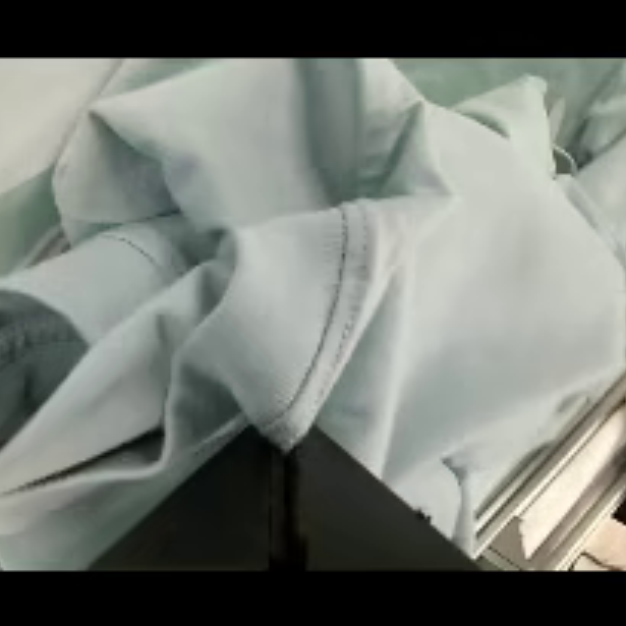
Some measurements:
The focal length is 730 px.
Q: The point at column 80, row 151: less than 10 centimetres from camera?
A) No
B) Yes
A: A
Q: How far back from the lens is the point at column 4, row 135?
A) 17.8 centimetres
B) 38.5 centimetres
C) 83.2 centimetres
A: A
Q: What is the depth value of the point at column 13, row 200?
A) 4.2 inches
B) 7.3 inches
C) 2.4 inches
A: B
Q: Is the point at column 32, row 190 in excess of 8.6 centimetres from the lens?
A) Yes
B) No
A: A
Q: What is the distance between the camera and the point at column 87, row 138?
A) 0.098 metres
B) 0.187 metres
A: B
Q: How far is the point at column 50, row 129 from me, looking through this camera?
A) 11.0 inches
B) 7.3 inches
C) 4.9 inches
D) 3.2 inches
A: B
